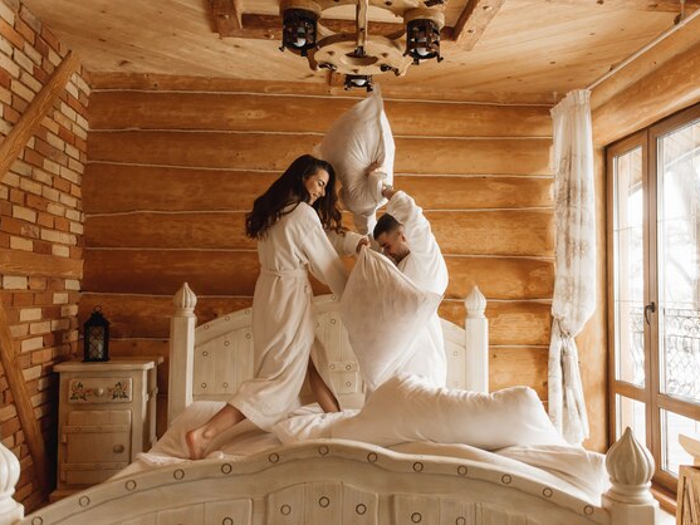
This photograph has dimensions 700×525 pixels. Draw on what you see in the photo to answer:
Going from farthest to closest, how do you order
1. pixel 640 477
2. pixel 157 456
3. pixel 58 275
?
1. pixel 58 275
2. pixel 157 456
3. pixel 640 477

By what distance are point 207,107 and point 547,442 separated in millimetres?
2969

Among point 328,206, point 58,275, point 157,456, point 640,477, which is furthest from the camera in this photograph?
point 58,275

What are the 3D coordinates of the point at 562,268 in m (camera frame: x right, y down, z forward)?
(1.30, 0.03, 3.76)

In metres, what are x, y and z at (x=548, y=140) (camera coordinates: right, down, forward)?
(1.31, -0.81, 4.07)

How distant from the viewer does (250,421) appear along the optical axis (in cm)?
234

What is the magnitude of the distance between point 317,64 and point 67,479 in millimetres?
2569

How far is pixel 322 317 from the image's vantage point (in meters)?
3.59

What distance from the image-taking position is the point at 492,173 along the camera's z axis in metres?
4.02

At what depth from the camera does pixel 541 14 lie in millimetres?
3026

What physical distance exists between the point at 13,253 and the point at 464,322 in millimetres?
2542

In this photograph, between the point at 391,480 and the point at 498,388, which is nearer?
the point at 391,480

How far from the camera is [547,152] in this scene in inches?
159

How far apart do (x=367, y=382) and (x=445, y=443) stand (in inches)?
25.6

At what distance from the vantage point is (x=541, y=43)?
11.1 feet

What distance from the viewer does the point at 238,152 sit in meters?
3.93

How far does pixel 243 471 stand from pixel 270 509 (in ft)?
0.34

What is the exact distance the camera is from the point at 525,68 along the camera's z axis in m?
3.72

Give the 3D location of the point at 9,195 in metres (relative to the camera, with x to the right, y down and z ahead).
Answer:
(-1.66, -0.33, 3.06)

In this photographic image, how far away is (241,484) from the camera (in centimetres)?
140

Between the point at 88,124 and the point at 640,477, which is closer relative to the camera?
the point at 640,477

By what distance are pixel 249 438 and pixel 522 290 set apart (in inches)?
90.2
